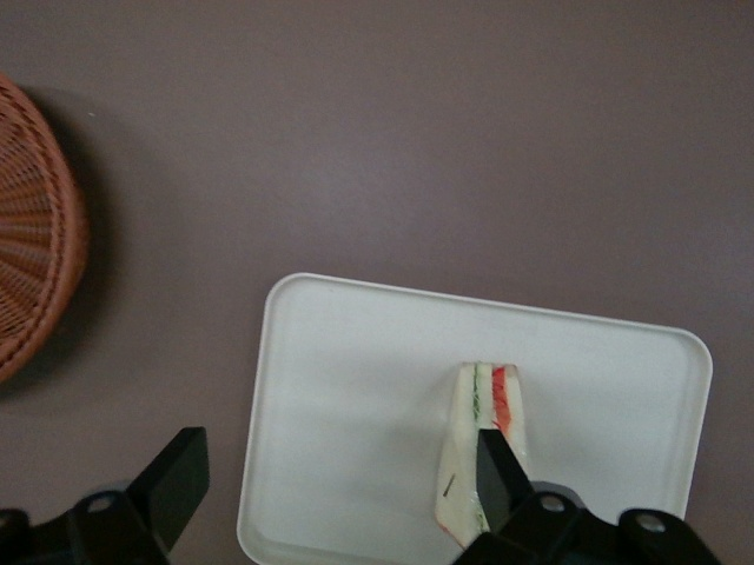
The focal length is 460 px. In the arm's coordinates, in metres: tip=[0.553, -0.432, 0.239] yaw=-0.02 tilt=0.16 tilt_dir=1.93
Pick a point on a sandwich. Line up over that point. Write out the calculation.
Sandwich: pixel (463, 443)
Spot straight below the gripper: (380, 343)
Gap right in the picture: about 0.069 m
Gap up in the picture: about -0.082 m
Picture right, in the arm's axes = (cos(yaw), sin(yaw)) = (cos(-0.02), sin(-0.02)) = (1.000, -0.020)
Picture up, in the arm's axes = (-sin(yaw), cos(yaw)) = (0.020, 1.000)
Move = gap right * picture right + gap up * picture up = 0.069 * (1.000, -0.020) + (-0.082) * (0.020, 1.000) = (0.067, -0.083) m
Goal = tip + move = (0.553, -0.432) + (0.067, -0.083) = (0.620, -0.515) m
Length of the move = sqrt(0.067^2 + (-0.083)^2) = 0.107 m
Lined up before moving (within 0.02 m)? 0.107 >= 0.02, so no
